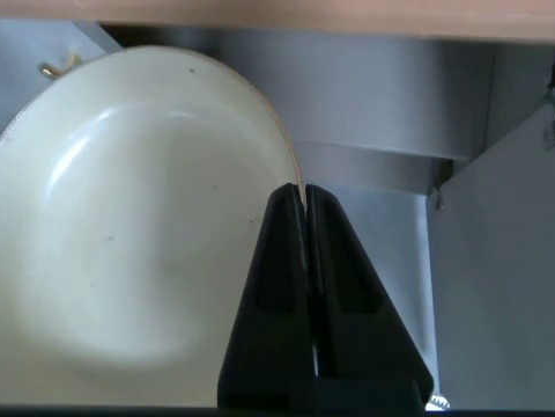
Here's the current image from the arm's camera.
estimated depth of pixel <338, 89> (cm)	54.6
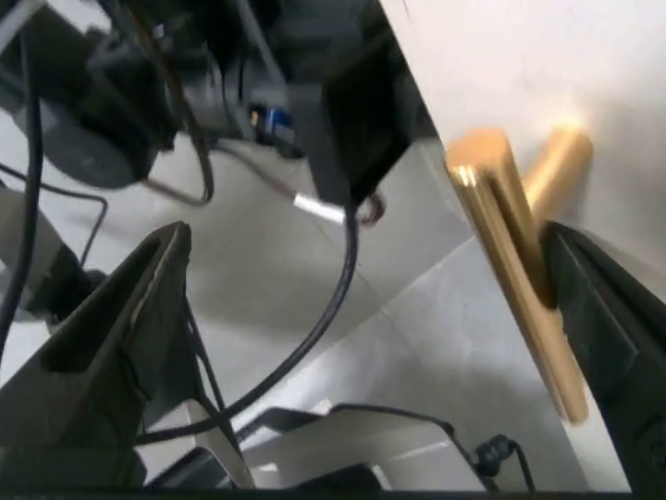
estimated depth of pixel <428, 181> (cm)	74.6
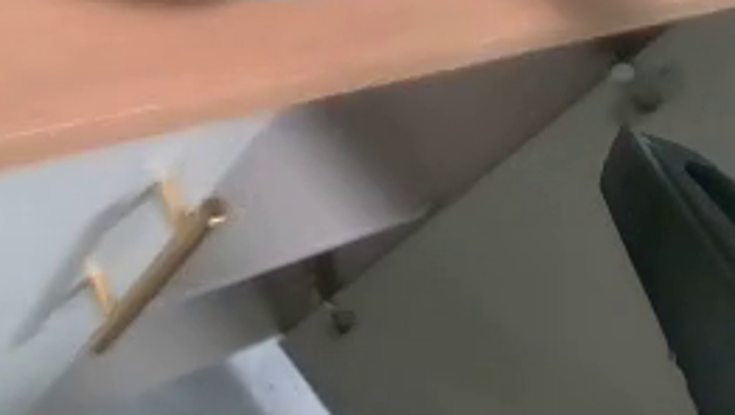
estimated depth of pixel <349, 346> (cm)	96.3
